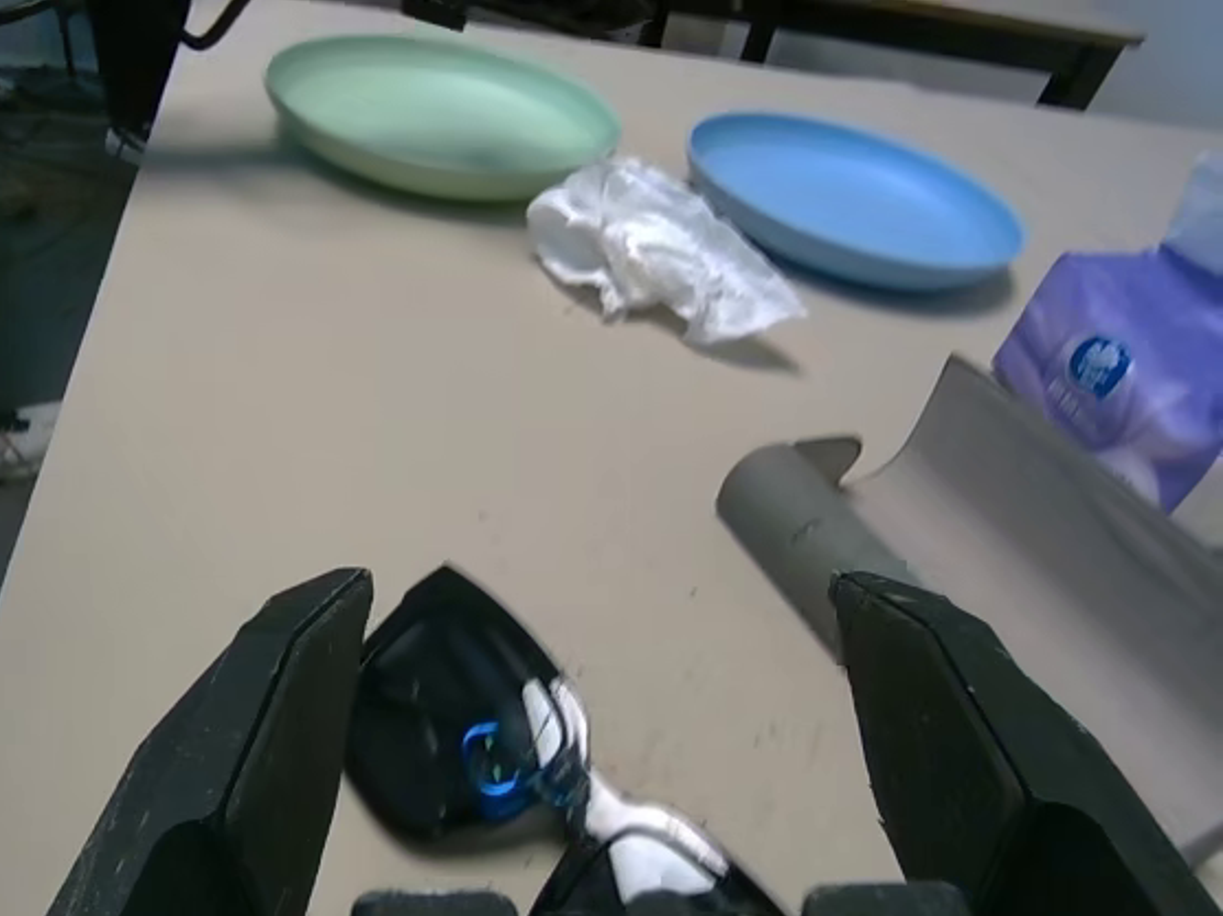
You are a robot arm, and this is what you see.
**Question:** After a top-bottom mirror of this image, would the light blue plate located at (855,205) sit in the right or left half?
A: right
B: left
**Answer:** A: right

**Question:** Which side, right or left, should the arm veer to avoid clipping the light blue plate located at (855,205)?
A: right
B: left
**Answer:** B: left

